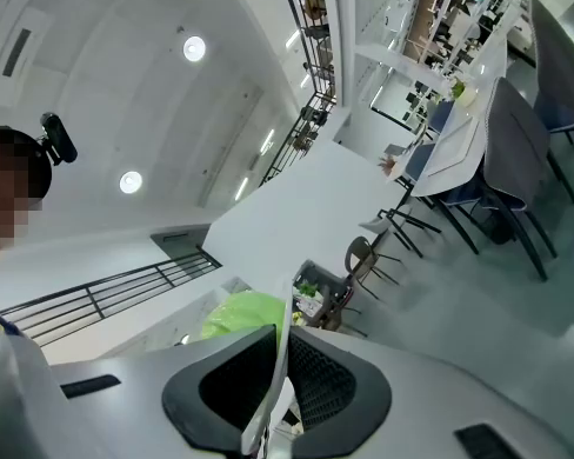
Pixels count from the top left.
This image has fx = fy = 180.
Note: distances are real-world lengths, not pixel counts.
(1) Between the spot at pixel (395, 268) and the spot at pixel (422, 304), what's the distance?
Solution: 0.92 m
(2) Please report the distance between the lens and the spot at pixel (127, 163).
Solution: 3.06 m
(3) What's the depth of the spot at pixel (386, 279) in this frame?
Solution: 2.19 m
(4) In the actual world, the spot at pixel (354, 183) is how far from the spot at pixel (380, 124)?
Solution: 3.14 m
(5) Where along the depth axis is the spot at pixel (422, 304), counting from the camera?
Solution: 1.27 m
